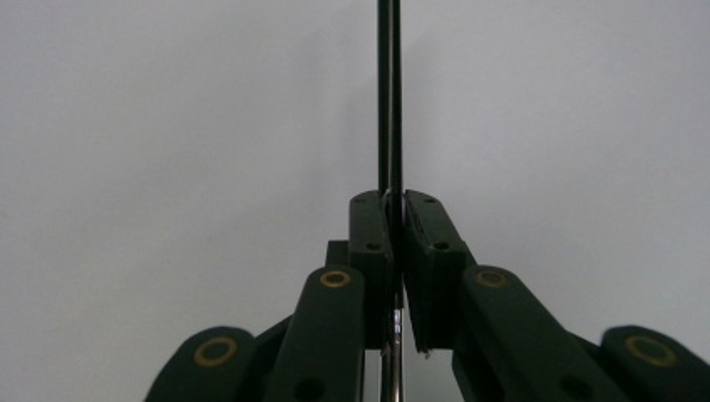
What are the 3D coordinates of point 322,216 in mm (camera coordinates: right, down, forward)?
(-12, 7, 136)

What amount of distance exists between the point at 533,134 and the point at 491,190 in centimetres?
2.9

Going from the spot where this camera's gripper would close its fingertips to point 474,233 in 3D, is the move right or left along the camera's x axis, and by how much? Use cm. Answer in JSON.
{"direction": "right", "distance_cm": 3.4}

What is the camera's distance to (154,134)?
144mm

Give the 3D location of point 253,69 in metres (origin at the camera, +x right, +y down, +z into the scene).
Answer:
(-0.042, -0.054, 0.150)

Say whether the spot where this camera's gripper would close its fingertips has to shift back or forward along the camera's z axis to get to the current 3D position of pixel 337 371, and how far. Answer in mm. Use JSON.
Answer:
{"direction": "back", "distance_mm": 63}

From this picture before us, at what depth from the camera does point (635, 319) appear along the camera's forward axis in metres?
0.127

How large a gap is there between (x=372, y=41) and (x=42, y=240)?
0.494ft

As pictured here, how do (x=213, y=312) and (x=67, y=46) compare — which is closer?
(x=213, y=312)

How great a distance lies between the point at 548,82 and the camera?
0.148 metres

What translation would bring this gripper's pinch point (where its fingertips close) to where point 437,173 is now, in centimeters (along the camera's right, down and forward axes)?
(2.2, -1.7, 2.8)

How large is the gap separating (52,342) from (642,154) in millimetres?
230

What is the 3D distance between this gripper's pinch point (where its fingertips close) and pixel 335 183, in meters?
0.035

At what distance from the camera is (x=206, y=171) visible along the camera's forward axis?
14.1 centimetres

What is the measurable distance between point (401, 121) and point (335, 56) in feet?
0.238

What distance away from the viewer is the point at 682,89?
0.482 ft

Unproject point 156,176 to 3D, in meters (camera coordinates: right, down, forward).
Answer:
(-0.077, -0.009, 0.140)

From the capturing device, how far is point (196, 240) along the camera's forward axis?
13.5 cm

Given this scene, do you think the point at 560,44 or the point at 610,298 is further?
the point at 560,44

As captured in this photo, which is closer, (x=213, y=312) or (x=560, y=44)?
(x=213, y=312)

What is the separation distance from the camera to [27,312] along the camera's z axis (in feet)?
0.423

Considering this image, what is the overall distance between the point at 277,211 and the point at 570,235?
11.0 cm

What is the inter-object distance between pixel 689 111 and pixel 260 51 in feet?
0.579

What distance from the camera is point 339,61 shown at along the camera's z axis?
15.1 centimetres

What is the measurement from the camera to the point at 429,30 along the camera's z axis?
15.4 centimetres
